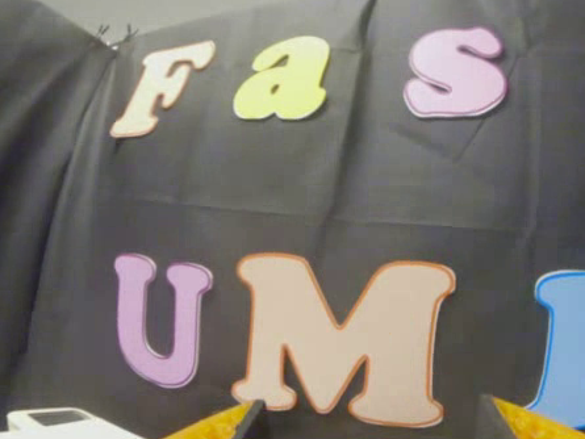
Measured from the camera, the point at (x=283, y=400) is 670 mm away.
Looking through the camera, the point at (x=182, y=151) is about 896 mm away.
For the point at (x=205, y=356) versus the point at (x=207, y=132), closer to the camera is the point at (x=205, y=356).
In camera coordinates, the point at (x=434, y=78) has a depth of 690 mm.
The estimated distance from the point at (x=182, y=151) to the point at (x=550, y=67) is 766 mm.
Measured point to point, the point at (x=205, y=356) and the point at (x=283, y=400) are 177 mm apart.
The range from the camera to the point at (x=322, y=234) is 709 mm.
